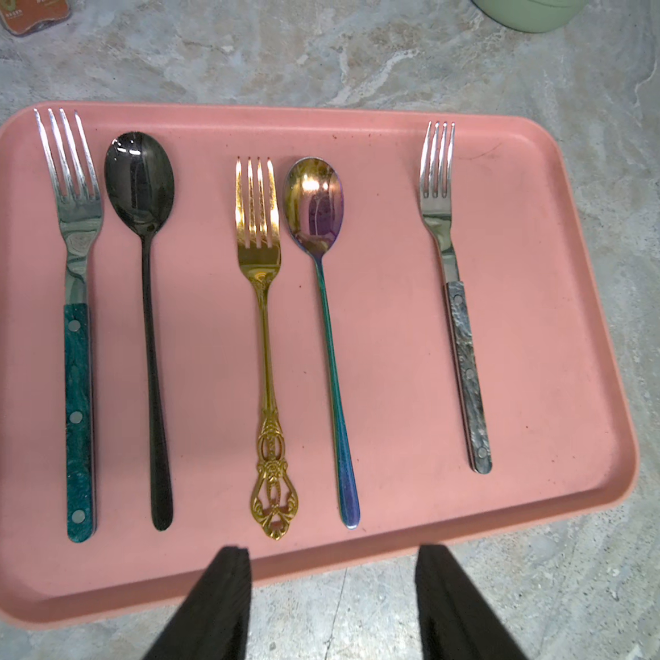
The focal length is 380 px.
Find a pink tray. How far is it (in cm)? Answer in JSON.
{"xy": [565, 453], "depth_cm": 25.5}
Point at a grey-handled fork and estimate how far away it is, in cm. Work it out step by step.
Pixel: (436, 160)
Endpoints: (432, 121), (469, 464)
Span in the image = sqrt((469 - 432)**2 + (464 - 121)**2) = 345 px
Actual span ~ 23.3 cm
Depth = focal length * actual span / span in the image = 380 * 23.3 / 345 = 25.7 cm
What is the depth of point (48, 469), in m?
0.199
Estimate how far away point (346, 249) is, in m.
0.255
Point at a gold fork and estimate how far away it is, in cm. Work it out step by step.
Pixel: (258, 235)
Endpoints: (256, 163), (275, 538)
Span in the image = sqrt((275 - 256)**2 + (538 - 163)**2) = 375 px
Actual span ~ 21.9 cm
Depth = focal length * actual span / span in the image = 380 * 21.9 / 375 = 22.2 cm
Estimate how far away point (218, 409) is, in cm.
22.0
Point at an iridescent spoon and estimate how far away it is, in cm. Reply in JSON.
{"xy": [311, 192], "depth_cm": 23.4}
